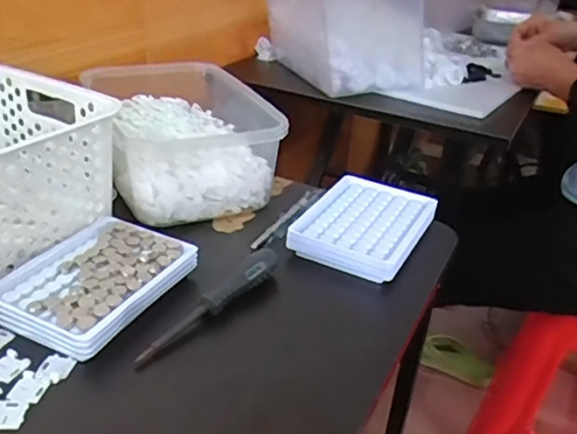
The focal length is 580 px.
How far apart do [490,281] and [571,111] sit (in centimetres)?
30.8

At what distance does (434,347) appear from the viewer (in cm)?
147.3

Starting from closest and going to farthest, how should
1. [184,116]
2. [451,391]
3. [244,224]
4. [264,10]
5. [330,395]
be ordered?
[330,395] → [244,224] → [184,116] → [264,10] → [451,391]

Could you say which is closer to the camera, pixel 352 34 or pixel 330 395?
pixel 330 395

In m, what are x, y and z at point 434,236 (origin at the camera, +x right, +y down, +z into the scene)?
(0.140, 0.019, 0.551)

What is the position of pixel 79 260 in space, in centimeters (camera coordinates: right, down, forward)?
(-16.0, 3.3, 44.2)

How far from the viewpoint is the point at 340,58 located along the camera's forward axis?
0.852 metres

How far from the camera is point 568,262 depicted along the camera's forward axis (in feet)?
2.976

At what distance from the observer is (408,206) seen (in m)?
0.559

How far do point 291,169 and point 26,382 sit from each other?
749 millimetres

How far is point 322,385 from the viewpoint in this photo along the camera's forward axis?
1.247 ft

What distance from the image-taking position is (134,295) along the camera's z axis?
41.3 centimetres

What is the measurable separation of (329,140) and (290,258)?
50.9 cm

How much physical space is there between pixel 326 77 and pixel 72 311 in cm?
59.0

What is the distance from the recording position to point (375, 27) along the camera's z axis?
3.348 feet

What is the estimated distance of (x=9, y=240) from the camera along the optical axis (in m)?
0.437

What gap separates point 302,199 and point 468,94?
493 mm

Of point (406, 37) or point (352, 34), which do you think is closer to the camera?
point (406, 37)

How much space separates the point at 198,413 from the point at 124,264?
0.445ft

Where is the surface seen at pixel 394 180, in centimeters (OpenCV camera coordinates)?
(17.9, -6.1, 97.2)

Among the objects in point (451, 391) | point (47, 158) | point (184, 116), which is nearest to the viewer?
point (47, 158)

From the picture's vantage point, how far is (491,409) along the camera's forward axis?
118.5 cm

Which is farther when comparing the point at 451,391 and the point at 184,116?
the point at 451,391
